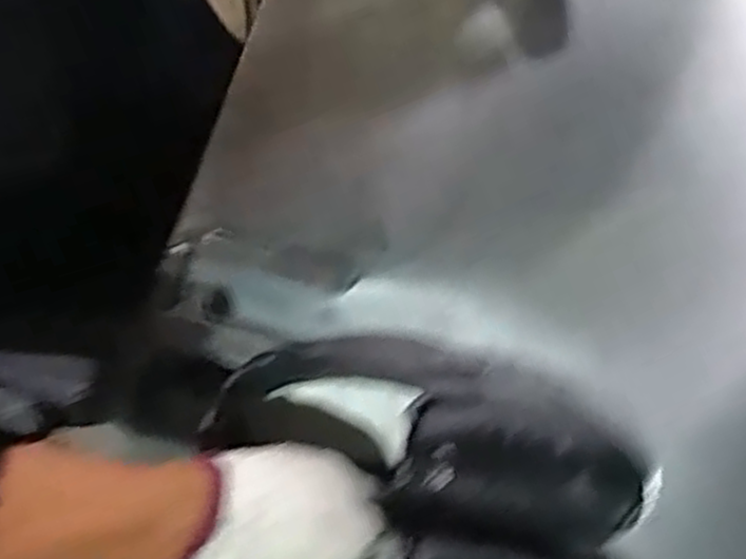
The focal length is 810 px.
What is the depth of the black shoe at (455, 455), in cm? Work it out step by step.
Opposite edges: (226, 382), (657, 494)
True size across the line of sight ≈ 28.7 cm
Apparent size = √((657 - 226)² + (494 - 382)²) = 445 px
Distance from the camera = focal length · true size / apparent size = 810 · 28.7 / 445 = 52.2 cm
